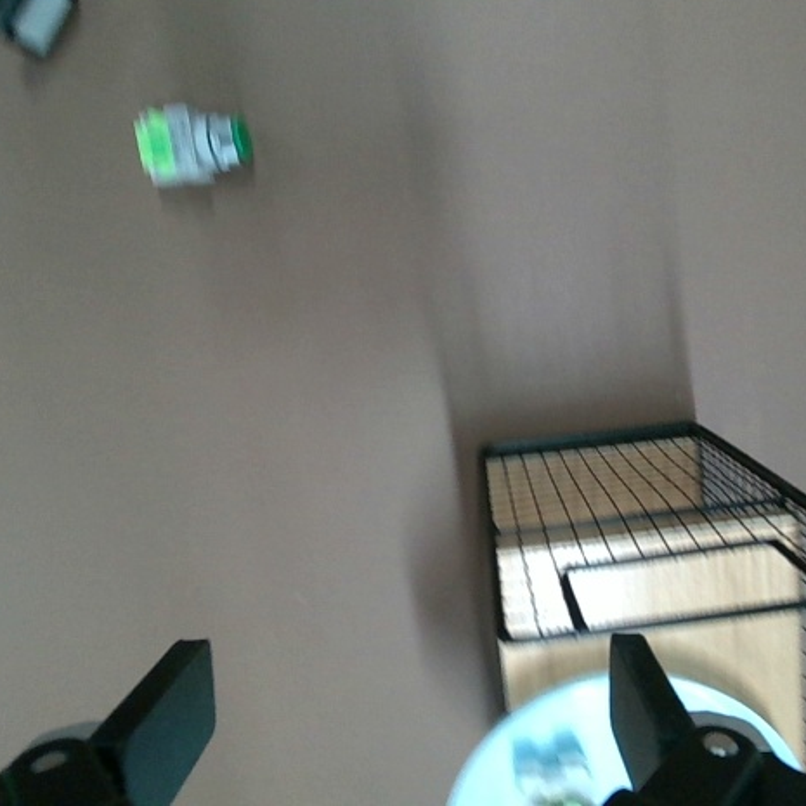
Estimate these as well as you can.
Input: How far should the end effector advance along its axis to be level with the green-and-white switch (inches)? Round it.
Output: 11 inches
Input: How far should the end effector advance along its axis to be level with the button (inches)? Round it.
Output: 6 inches
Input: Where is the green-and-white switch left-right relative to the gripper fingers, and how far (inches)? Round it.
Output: left by 6 inches
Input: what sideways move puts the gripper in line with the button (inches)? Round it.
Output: right by 2 inches
